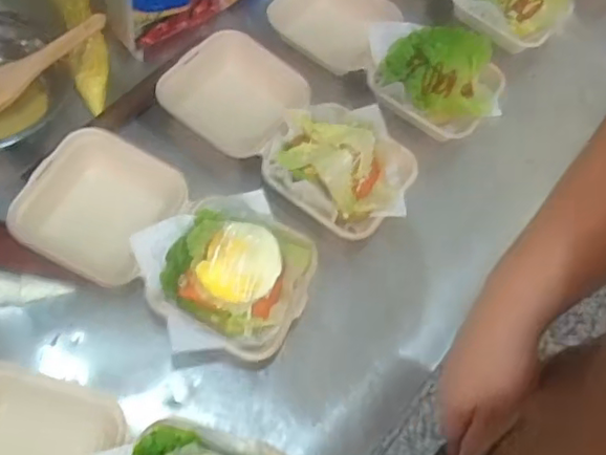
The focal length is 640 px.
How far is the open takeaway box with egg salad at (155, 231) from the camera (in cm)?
65.8
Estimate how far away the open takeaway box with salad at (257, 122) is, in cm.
76.5
